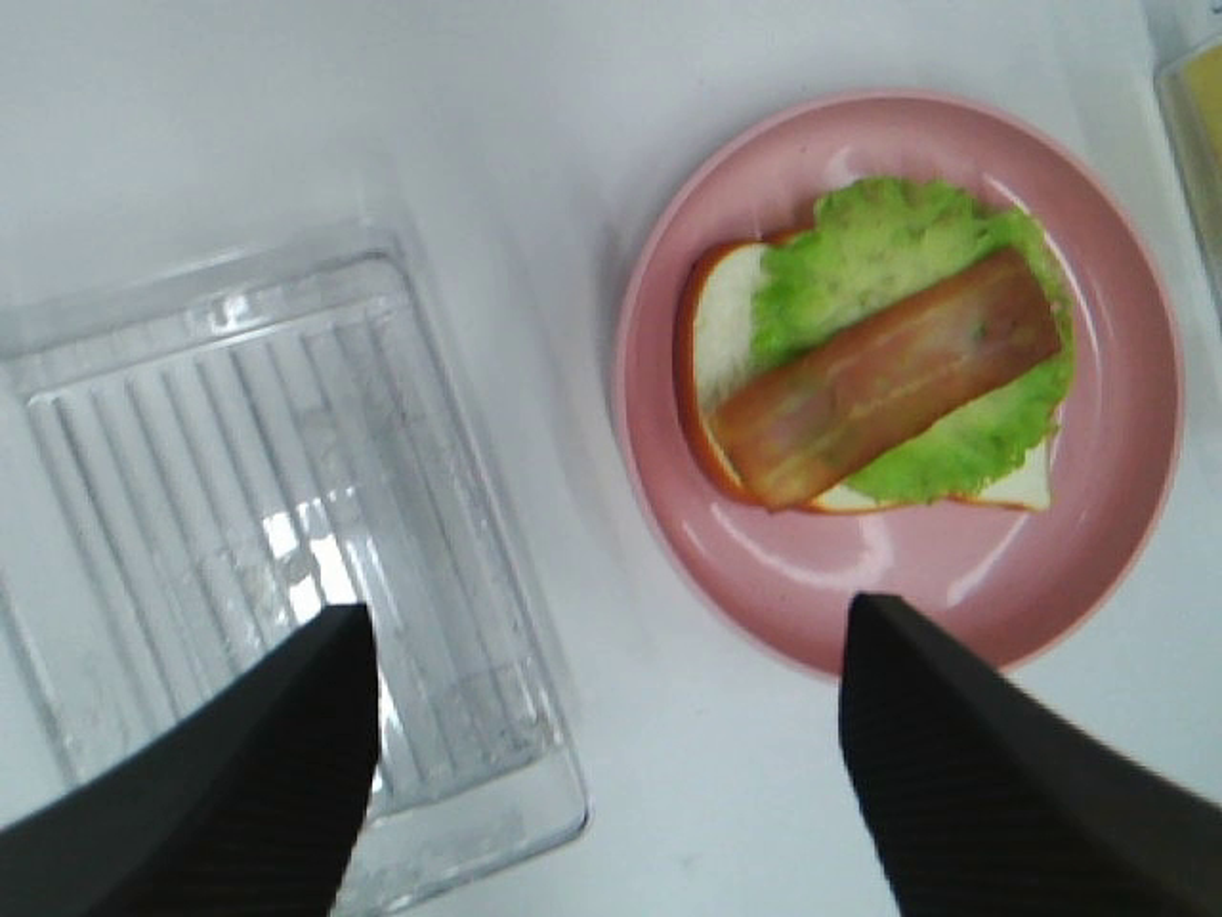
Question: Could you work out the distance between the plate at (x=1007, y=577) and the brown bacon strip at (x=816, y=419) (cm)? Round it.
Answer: 11 cm.

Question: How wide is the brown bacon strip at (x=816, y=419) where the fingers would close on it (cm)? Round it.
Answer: 4 cm.

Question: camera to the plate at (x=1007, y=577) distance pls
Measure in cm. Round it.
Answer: 35 cm.

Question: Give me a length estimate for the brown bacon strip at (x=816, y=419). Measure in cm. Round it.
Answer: 12 cm.

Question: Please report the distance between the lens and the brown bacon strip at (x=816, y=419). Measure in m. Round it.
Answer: 0.31 m.

